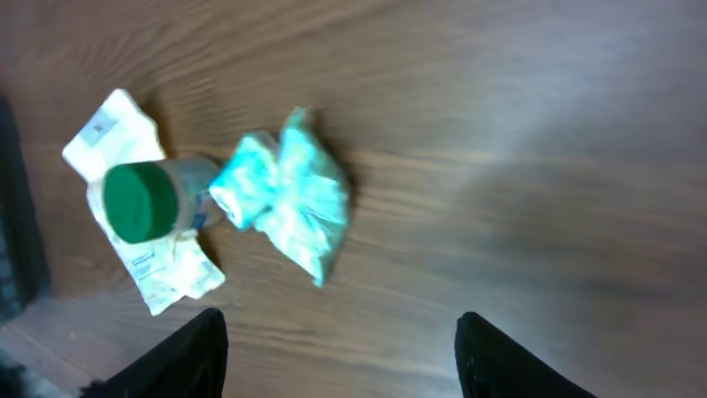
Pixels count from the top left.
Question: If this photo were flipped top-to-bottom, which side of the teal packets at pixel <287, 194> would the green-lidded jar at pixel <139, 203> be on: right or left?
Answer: left

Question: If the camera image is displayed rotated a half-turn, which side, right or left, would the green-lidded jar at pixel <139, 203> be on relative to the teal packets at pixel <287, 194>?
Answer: right

